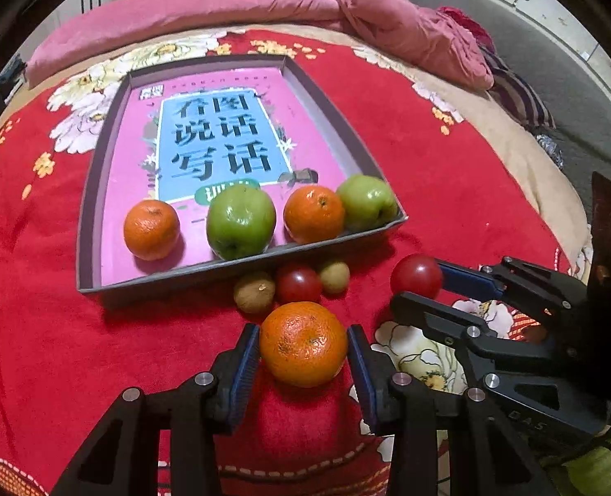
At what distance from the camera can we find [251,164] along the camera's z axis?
0.207m

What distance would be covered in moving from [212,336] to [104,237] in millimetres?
113

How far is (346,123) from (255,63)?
193 mm

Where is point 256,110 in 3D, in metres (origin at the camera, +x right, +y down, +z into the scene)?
(-0.054, -0.154, 0.249)

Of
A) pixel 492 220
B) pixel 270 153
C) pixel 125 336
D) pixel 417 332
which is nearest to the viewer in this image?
pixel 125 336

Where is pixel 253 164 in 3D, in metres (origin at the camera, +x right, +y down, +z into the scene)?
(-0.044, -0.072, 0.207)

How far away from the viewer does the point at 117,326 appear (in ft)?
0.414

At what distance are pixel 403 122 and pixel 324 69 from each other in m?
0.154

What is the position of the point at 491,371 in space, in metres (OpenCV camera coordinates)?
(0.081, 0.052, 0.078)

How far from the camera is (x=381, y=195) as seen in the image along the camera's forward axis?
6.55 inches

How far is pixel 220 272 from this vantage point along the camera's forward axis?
138 mm

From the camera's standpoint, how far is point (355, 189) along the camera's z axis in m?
0.171

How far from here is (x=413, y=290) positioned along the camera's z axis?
0.131 meters

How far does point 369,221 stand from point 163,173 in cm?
16.9

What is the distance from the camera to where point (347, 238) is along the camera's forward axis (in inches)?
6.20

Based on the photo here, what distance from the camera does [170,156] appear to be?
0.193m

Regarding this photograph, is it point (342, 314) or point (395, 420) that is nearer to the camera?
point (395, 420)

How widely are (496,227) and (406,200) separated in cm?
14.3

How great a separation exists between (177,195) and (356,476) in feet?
0.811

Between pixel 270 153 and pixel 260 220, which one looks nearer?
pixel 260 220

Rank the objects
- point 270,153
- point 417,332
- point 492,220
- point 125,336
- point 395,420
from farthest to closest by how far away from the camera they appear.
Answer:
point 492,220 > point 270,153 > point 417,332 > point 125,336 > point 395,420

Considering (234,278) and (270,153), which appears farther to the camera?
(270,153)

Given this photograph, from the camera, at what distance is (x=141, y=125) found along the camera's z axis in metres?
0.206
